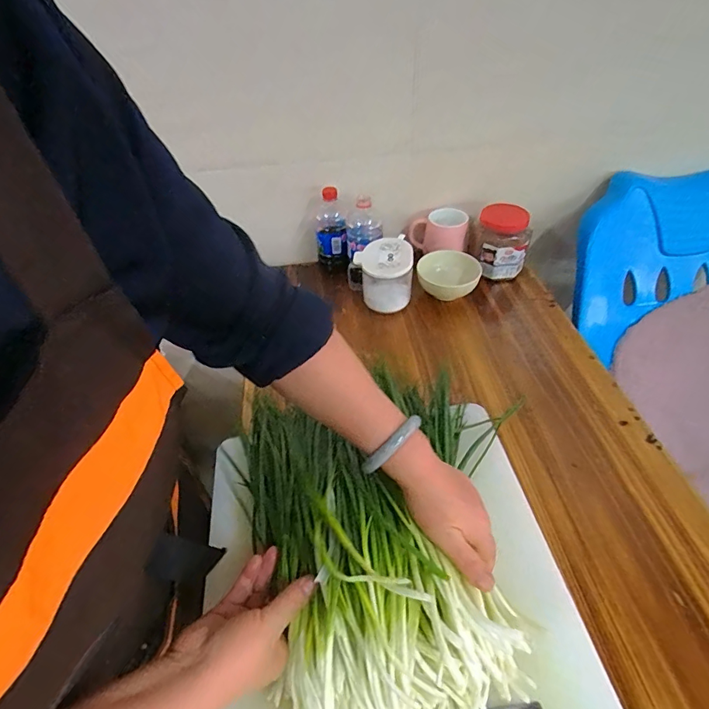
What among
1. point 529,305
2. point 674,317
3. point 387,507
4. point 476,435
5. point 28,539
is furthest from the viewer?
point 674,317

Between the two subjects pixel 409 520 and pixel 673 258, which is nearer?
pixel 409 520

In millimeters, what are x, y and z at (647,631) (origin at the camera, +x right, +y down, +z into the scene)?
(300, 283, 450)

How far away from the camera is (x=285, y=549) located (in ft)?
1.371

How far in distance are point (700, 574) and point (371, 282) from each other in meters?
0.590

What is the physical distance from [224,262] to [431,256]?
606mm

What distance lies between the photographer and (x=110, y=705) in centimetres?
28.6

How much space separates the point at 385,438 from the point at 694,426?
35.96 inches

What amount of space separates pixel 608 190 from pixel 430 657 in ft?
3.171

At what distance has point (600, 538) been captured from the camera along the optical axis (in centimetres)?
51.7

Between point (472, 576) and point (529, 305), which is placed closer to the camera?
point (472, 576)

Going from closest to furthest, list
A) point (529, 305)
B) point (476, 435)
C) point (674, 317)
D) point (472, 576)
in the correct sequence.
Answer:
1. point (472, 576)
2. point (476, 435)
3. point (529, 305)
4. point (674, 317)

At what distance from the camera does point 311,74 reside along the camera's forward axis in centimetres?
88.0

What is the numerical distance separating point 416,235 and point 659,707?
0.802m

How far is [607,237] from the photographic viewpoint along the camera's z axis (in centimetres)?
95.0

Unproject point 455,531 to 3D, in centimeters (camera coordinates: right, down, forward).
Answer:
(8.8, 15.4, 38.2)

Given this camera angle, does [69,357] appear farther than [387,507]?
No

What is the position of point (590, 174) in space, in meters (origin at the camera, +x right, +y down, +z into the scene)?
(0.504, -0.386, 0.940)

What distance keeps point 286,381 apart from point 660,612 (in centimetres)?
45.9

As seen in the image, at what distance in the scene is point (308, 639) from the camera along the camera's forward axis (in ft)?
1.199

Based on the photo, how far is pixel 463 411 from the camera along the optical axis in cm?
61.4

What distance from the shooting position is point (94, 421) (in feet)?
0.692

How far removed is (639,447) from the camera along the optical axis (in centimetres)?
60.1
